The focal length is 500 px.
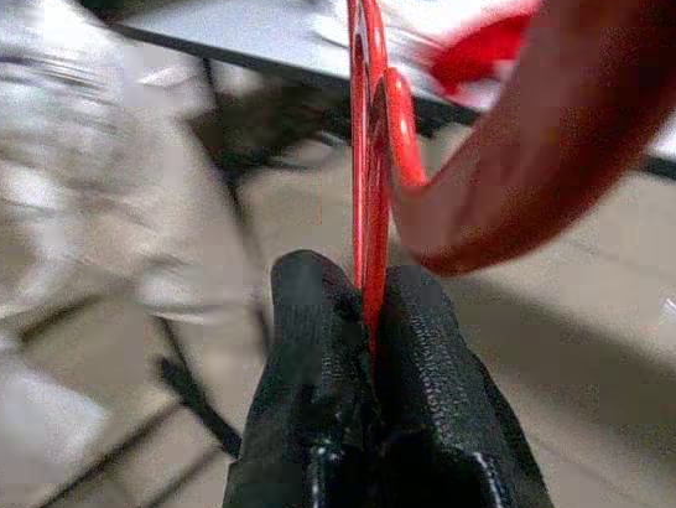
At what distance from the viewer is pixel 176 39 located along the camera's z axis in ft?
1.84

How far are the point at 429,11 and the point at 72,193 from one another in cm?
38.7

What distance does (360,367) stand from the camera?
0.06m

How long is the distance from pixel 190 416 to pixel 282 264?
3.119 feet

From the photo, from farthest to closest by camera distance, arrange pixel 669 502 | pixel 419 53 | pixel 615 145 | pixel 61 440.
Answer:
pixel 669 502 > pixel 61 440 > pixel 419 53 > pixel 615 145

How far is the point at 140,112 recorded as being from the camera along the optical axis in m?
0.48

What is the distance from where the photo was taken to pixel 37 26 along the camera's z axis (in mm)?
438

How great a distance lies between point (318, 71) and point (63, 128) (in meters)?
0.25

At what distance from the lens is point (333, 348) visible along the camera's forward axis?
0.212ft

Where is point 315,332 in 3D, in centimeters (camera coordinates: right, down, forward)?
(-0.3, 1.1, 6.7)

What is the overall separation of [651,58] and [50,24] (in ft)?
1.71

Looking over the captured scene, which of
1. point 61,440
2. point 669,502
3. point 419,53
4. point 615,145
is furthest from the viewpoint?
point 669,502

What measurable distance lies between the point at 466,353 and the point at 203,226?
0.54 metres

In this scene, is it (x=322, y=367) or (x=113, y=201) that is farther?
(x=113, y=201)

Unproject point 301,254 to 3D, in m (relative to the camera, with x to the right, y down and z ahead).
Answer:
(-0.007, 0.000, 0.086)

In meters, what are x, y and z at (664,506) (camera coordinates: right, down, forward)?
(0.520, 0.402, 0.825)

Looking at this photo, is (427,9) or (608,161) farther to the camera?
(427,9)

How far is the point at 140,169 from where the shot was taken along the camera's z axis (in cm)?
50.4

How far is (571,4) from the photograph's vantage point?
0.05m

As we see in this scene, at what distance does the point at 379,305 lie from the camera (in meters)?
0.08

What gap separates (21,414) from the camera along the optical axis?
540 millimetres
